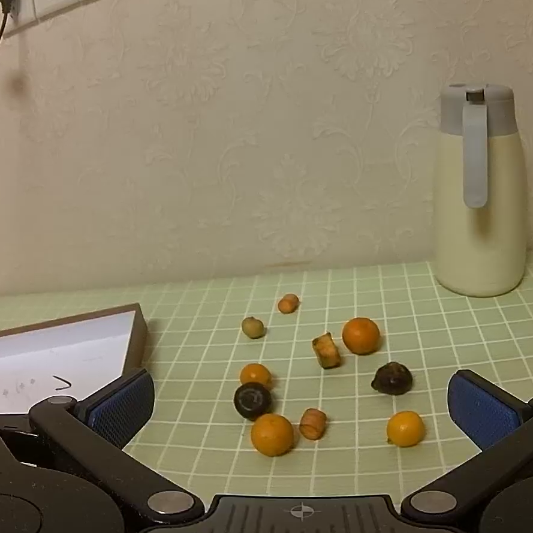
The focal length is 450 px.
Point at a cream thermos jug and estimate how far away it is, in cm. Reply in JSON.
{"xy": [481, 220], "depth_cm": 51.3}
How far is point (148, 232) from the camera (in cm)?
71.8
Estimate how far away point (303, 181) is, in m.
0.662
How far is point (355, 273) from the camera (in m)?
0.674
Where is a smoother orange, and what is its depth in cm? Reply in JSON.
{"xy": [271, 436], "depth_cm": 37.8}
